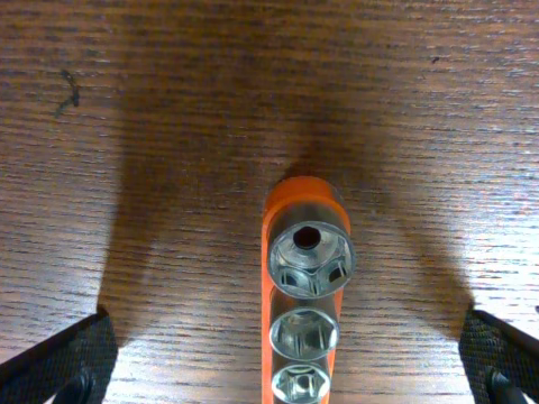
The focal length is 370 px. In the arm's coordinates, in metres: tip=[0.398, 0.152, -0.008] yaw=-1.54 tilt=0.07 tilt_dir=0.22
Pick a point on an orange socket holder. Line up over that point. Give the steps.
Orange socket holder: pixel (301, 190)
Spot straight below the gripper: (286, 331)
Error right in the image ≈ 0.003 m
Error up in the image ≈ 0.042 m
Image right, in the arm's axes = (cos(yaw), sin(yaw)) = (cos(-1.54), sin(-1.54)) = (0.031, -1.000)
Image up, in the arm's axes = (-sin(yaw), cos(yaw)) = (1.000, 0.031)
Move = error right × image right + error up × image up = 0.003 × (0.031, -1.000) + 0.042 × (1.000, 0.031) = (0.042, -0.002) m
Target = tip + move = (0.398, 0.152) + (0.042, -0.002) = (0.440, 0.150) m
Distance to move = √(0.042² + (-0.002)²) = 0.042 m
Lined up before moving (within 0.02 m)? 0.042 ≥ 0.02, so no
